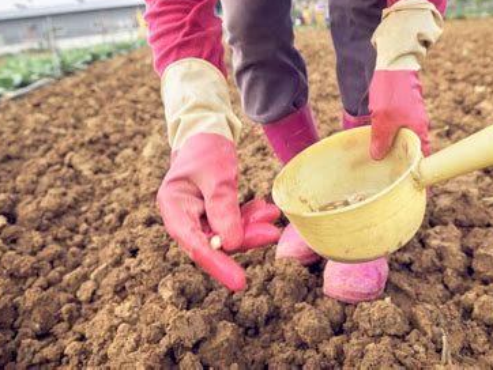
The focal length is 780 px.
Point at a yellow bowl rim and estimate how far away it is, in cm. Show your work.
Position in the image: (367, 200)
Opposite edges: (275, 202), (421, 153)
Span in the image = √((421 - 275)² + (202 - 153)²) = 154 px
True span ≈ 18.7 cm
Depth = focal length · true span / span in the image = 780 · 18.7 / 154 = 94.7 cm
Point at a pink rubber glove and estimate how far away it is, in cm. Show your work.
Position in the image: (213, 208)
Opposite edges: (187, 140), (244, 287)
Span in the image = √((244 - 187)² + (287 - 140)²) = 158 px
True span ≈ 19.1 cm
Depth = focal length · true span / span in the image = 780 · 19.1 / 158 = 94.3 cm
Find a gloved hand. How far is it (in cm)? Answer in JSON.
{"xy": [401, 71], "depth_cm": 100.8}
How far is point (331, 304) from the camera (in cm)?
104.2
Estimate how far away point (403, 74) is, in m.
1.008
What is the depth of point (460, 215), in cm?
124.6
